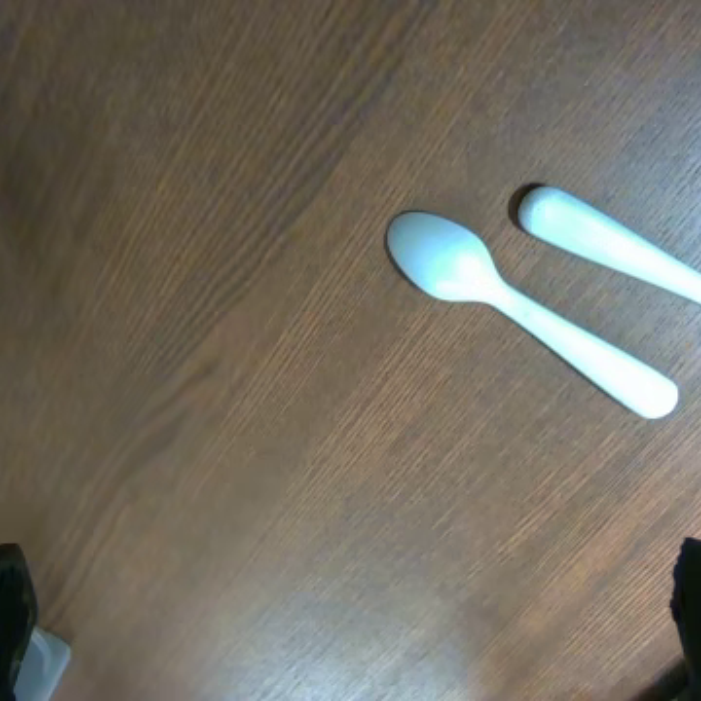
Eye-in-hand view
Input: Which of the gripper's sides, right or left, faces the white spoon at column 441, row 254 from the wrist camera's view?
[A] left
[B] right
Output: [B] right
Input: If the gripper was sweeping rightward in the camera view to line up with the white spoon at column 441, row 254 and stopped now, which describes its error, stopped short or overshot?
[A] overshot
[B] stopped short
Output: [B] stopped short
